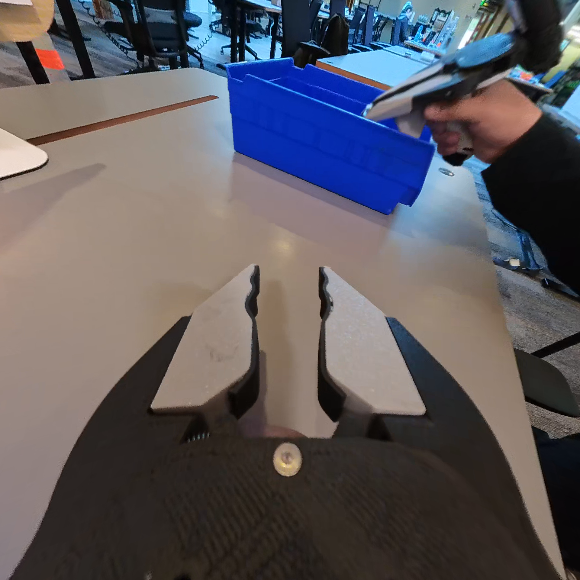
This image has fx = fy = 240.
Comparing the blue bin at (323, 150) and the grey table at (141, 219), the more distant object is the blue bin.
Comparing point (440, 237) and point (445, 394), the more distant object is point (440, 237).
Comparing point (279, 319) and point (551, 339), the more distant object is point (551, 339).
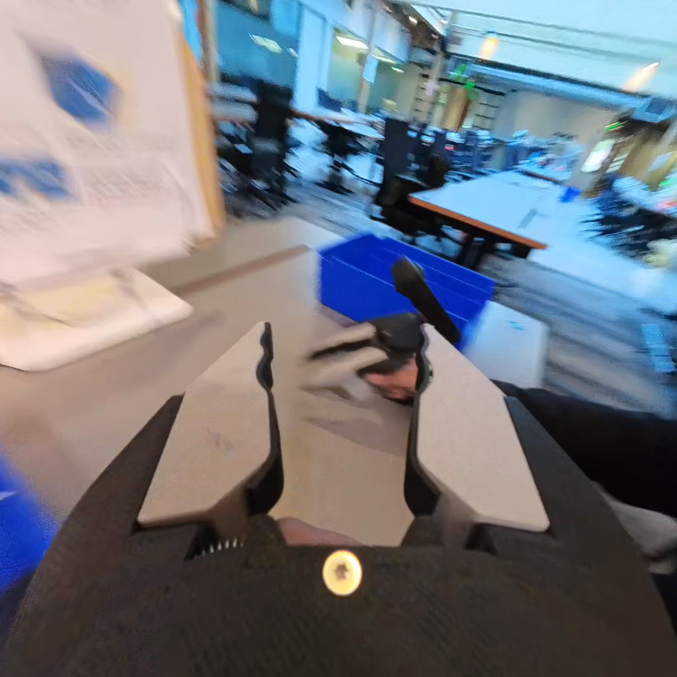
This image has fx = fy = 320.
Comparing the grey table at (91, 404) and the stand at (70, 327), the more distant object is the stand.
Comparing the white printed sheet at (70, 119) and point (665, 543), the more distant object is point (665, 543).
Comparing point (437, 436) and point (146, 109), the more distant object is point (146, 109).
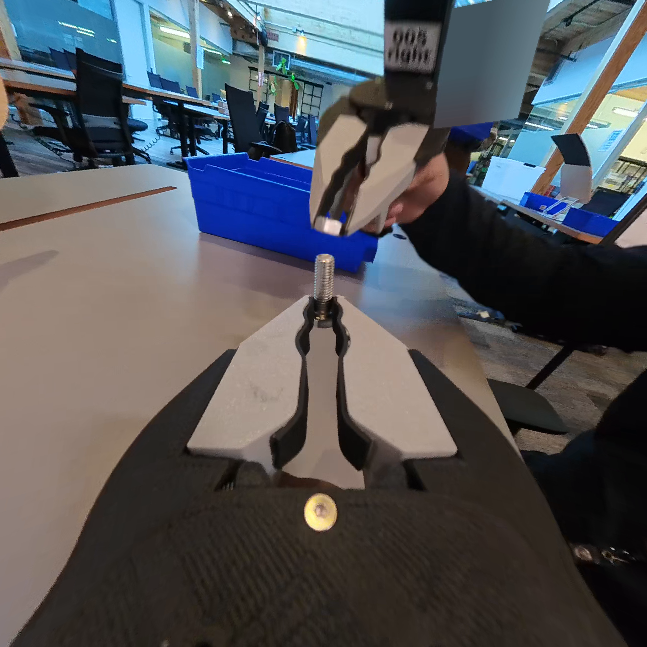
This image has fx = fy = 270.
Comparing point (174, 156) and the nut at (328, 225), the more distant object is point (174, 156).
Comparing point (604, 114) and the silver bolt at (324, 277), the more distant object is point (604, 114).
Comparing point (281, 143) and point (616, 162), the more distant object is point (616, 162).
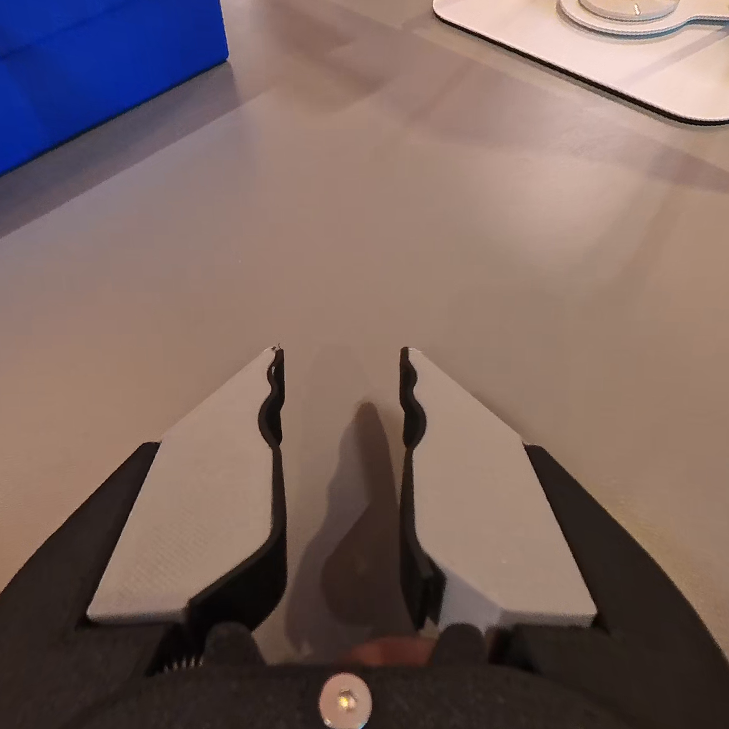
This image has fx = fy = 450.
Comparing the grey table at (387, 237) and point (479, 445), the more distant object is the grey table at (387, 237).
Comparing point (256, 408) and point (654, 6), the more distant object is point (654, 6).
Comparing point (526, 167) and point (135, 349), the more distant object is point (526, 167).
